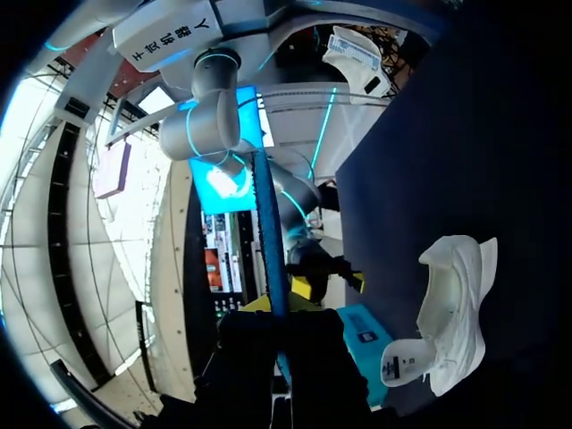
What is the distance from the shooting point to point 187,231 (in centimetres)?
551.6

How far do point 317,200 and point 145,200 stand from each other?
5868 mm

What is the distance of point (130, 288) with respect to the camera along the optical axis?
3.965 meters

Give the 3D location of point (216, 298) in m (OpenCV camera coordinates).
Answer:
(-2.622, 3.106, 6.567)

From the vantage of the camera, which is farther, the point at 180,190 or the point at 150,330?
the point at 180,190

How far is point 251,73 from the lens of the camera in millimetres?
469

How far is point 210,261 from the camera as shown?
6.257 meters

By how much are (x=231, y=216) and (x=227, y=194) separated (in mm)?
5243

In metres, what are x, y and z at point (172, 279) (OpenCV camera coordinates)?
(-3.674, 1.975, 5.196)

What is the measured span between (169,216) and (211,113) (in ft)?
19.655

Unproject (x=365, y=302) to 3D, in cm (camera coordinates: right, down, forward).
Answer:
(33.3, 34.0, 66.6)

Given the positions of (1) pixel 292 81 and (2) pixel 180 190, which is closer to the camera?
(1) pixel 292 81

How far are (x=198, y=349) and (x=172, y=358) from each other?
119.7 centimetres

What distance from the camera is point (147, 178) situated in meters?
4.442

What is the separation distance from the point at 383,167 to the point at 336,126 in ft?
10.343

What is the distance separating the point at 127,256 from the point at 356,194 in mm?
5943

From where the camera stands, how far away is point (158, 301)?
15.039 feet

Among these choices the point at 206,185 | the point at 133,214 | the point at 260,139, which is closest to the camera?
the point at 260,139

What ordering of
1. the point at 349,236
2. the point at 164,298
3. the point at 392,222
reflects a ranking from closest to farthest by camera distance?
the point at 392,222 → the point at 349,236 → the point at 164,298

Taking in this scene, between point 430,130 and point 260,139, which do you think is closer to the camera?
point 430,130

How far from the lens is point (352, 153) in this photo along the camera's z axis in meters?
0.701

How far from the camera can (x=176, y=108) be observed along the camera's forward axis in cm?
152.6

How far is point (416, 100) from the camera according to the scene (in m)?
0.250
